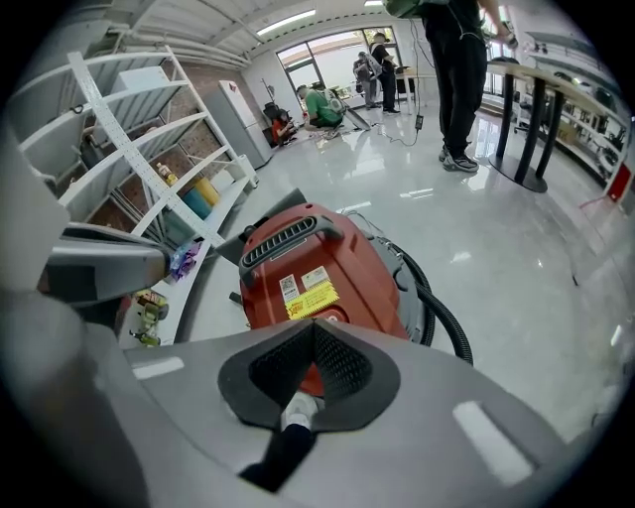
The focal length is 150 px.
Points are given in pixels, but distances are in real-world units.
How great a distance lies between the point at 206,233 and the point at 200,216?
1.353 feet

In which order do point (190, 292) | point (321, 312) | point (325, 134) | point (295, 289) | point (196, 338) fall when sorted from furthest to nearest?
point (325, 134) > point (190, 292) > point (196, 338) > point (295, 289) > point (321, 312)

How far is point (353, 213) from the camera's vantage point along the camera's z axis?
2.658 ft

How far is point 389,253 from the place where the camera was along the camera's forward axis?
9.27 inches

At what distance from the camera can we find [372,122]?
1904 mm

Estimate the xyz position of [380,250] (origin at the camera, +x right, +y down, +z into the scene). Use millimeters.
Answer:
(102, -1, 241)

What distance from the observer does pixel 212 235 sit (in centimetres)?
96.7

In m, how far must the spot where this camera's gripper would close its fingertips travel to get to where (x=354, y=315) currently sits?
0.050

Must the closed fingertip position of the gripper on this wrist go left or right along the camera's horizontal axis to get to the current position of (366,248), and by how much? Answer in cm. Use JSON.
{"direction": "right", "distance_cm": 6.7}

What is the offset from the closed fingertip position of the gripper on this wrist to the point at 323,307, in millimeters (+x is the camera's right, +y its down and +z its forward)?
(11, 4, 41)

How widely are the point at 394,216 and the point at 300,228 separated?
68.5cm

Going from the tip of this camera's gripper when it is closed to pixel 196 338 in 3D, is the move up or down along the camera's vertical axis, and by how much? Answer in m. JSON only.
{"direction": "down", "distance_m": 0.465}

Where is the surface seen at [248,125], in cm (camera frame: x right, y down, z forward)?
(-104.5, -185.3, 169.2)

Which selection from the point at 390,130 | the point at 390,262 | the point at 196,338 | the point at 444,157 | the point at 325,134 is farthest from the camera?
the point at 325,134

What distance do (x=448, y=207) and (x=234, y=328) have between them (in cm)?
124.6

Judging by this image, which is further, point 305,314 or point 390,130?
point 390,130

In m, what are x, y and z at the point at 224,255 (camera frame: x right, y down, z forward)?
(-0.253, 0.011, 0.359)

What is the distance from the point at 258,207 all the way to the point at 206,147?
62.25 inches

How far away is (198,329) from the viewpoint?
69.7 centimetres

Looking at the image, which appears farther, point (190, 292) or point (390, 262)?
point (190, 292)

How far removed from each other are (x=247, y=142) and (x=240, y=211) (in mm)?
1322

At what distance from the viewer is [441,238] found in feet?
1.784

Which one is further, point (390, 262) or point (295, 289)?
point (390, 262)

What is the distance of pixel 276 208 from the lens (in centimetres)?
32.9

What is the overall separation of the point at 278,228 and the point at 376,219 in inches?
24.71

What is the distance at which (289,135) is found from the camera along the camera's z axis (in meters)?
2.439

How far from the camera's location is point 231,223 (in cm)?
130.5
